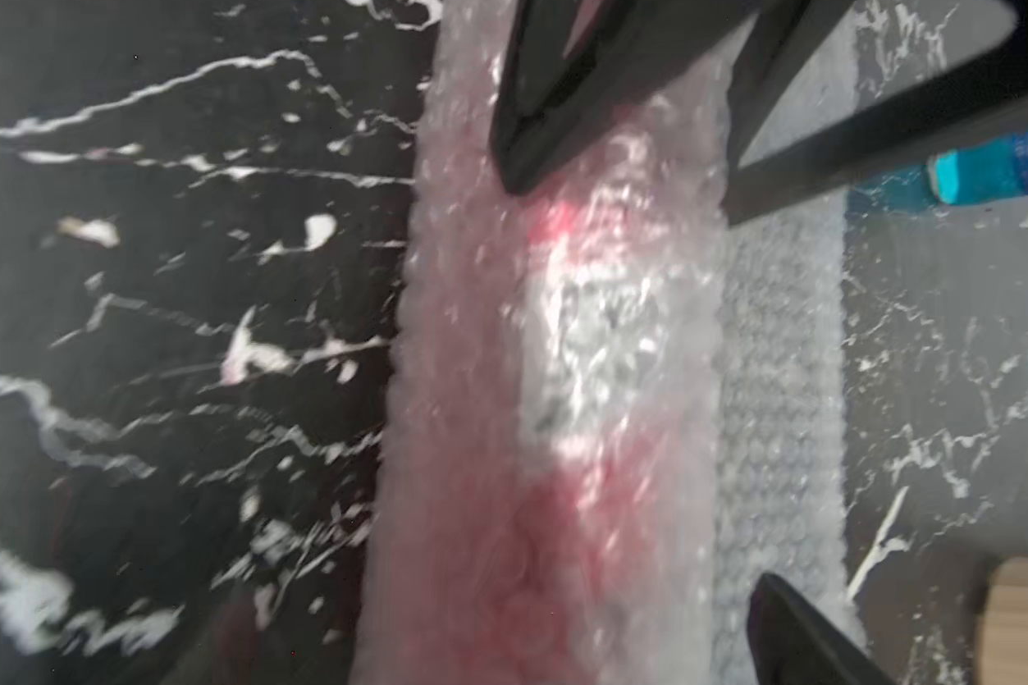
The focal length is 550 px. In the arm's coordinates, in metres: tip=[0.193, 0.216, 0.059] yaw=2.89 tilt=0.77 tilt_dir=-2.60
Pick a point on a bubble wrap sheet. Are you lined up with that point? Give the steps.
Bubble wrap sheet: pixel (535, 359)
Spot straight below the gripper: (393, 516)
Gap right in the image ≈ 0.003 m
Gap up in the image ≈ 0.039 m
Image right, in the arm's axes = (cos(yaw), sin(yaw)) = (cos(2.89), sin(2.89)) = (-0.969, 0.249)
Image up, in the arm's axes = (-sin(yaw), cos(yaw)) = (-0.249, -0.969)
Move = gap right × image right + gap up × image up = 0.003 × (-0.969, 0.249) + 0.039 × (-0.249, -0.969) = (-0.013, -0.037) m
Goal = tip + move = (0.193, 0.216) + (-0.013, -0.037) = (0.180, 0.179) m
Length of the move = √((-0.013)² + (-0.037)²) = 0.039 m
Lined up (within 0.02 m)? 0.039 ≥ 0.02, so no
